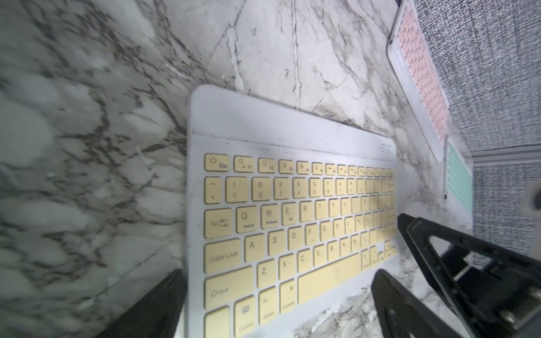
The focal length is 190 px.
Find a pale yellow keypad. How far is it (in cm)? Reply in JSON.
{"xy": [213, 182], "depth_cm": 10.2}
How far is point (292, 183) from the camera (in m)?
0.134
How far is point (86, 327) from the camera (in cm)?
7.3
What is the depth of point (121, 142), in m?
0.082
